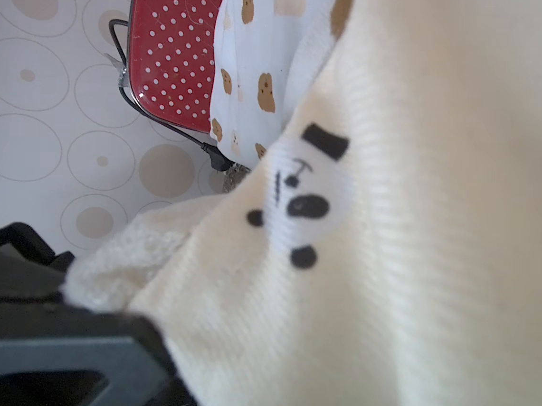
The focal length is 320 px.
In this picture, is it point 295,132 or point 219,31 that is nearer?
point 295,132

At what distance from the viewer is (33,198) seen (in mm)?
617

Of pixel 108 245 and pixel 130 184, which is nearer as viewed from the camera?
pixel 108 245

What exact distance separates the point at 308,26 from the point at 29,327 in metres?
0.22

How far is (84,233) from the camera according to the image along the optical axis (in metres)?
0.66

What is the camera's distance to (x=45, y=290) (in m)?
0.09

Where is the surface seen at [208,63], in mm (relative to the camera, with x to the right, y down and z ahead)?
(-91, -201, 521)

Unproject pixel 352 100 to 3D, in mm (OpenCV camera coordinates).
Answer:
(16, -18, 59)

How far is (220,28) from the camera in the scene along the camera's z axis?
0.41m

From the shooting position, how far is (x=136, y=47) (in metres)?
0.50

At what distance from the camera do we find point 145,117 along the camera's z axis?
66.4 cm

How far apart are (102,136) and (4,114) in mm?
128

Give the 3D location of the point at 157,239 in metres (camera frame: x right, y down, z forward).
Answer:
(-0.026, 0.008, 0.081)

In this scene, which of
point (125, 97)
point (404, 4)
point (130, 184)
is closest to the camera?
point (404, 4)

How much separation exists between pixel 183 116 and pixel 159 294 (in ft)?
1.64

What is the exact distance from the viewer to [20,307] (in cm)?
8.7

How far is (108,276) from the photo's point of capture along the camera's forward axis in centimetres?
8.1

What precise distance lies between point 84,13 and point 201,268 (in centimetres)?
67.0

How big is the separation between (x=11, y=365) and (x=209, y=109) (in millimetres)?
456

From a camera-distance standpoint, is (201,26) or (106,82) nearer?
(201,26)

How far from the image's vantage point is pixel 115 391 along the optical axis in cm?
8.2

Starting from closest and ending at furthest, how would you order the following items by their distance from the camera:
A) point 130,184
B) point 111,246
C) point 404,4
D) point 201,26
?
point 404,4 → point 111,246 → point 201,26 → point 130,184

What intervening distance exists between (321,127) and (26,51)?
673 mm
